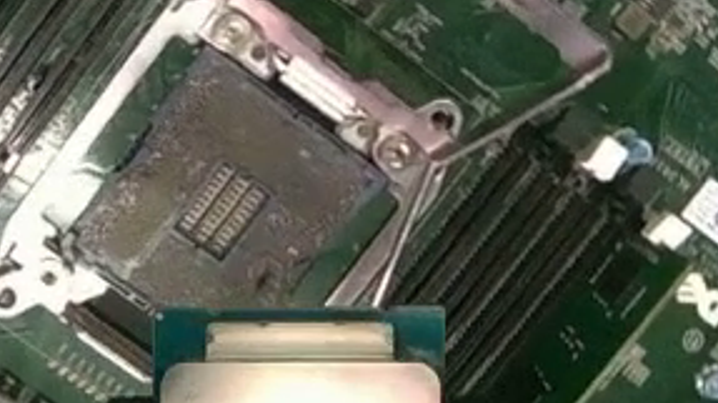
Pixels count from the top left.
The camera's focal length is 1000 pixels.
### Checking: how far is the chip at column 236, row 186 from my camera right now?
228 mm.

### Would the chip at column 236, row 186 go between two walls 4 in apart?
Yep.

